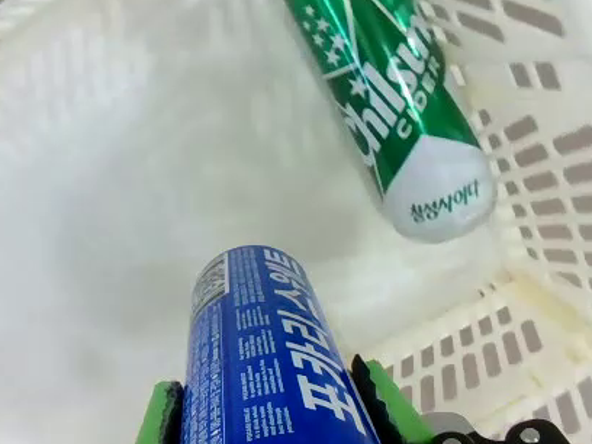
the spot at (92, 32) distance from viewpoint (inches):
9
the spot at (142, 112) compared to the green can near (391, 76), nearer:
green can near (391, 76)
further back: the blue Pocari Sweat can near (259, 354) or the spot at (460, 66):
spot at (460, 66)
depth at the spot at (71, 277) (inches):
10
point-to-point distance the green can near (391, 76)–the blue Pocari Sweat can near (259, 354) (inches):
5
measured depth of the spot at (385, 183) (inches):
9
